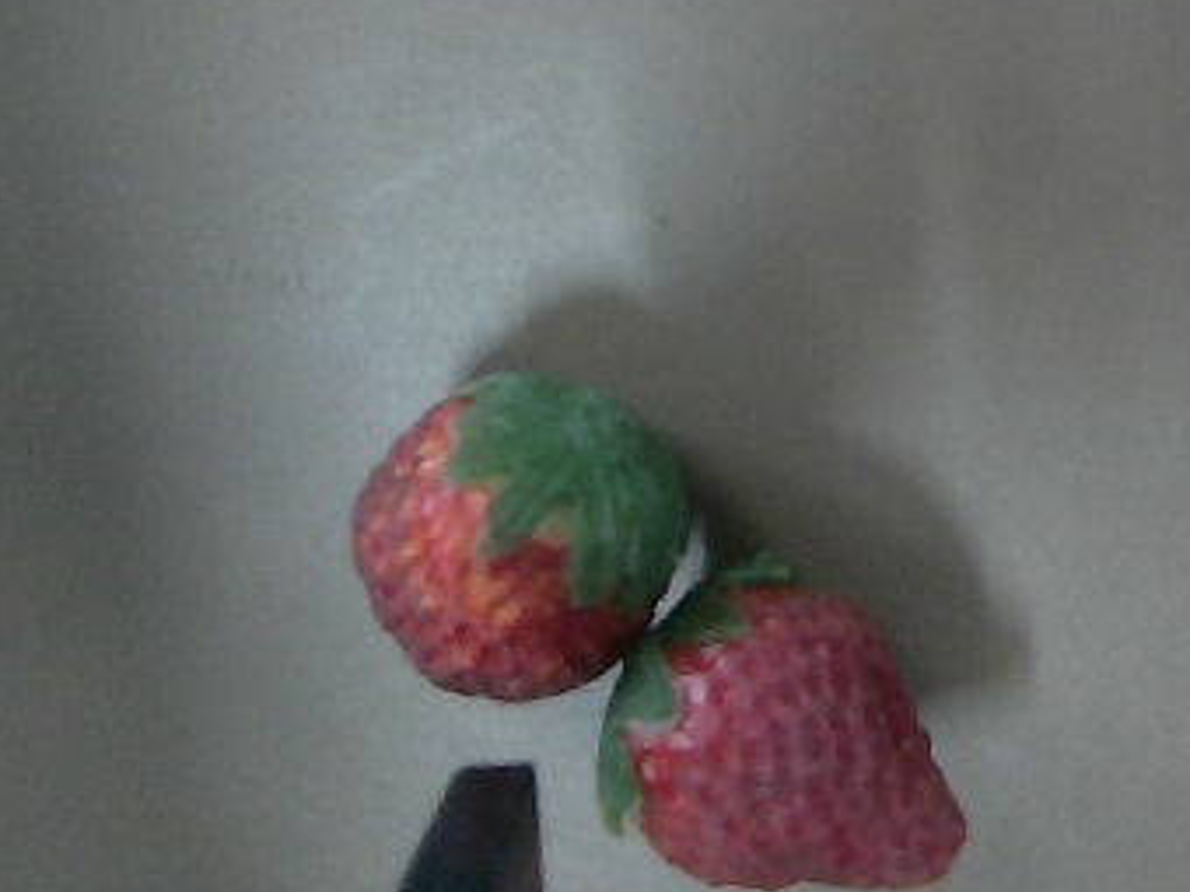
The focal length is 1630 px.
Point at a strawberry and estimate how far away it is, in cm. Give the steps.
Location: (519, 526)
Edges: (407, 650), (637, 420)
Span in pixels = sqrt((637 - 407)^2 + (650 - 420)^2) = 325 px
Actual span ≈ 3.1 cm
Distance = focal length * actual span / span in pixels = 1630 * 3.1 / 325 = 15.5 cm
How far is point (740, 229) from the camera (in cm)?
17.0
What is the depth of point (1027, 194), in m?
0.166
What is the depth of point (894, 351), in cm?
17.1
